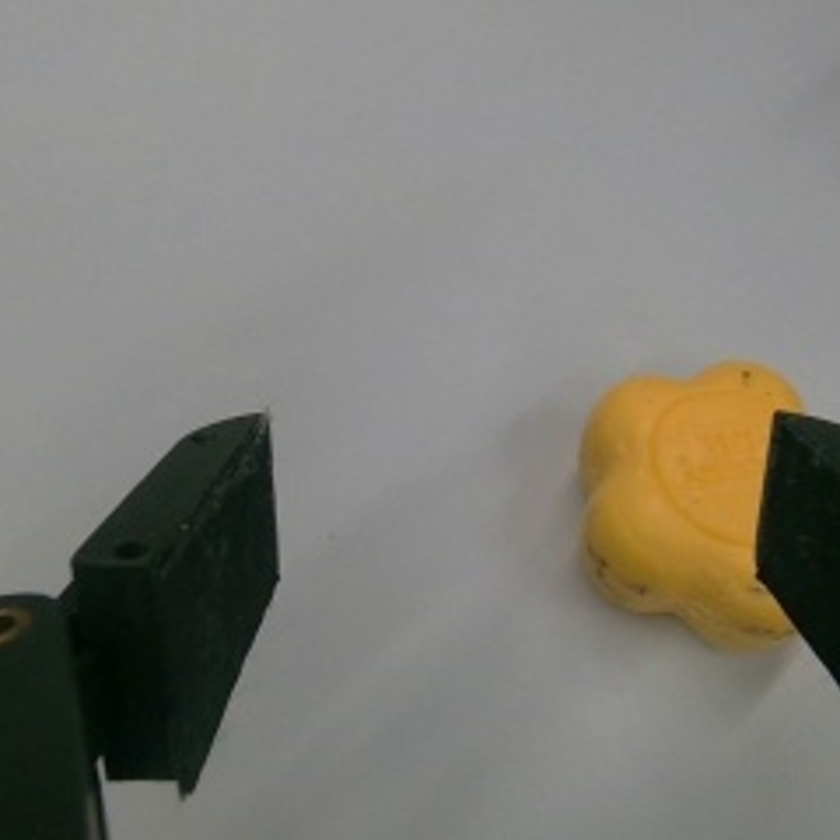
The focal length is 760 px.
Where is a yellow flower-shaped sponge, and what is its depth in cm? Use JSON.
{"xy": [684, 498], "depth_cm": 15.6}
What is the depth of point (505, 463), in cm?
19.8
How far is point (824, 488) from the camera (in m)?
0.087
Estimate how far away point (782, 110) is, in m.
0.280
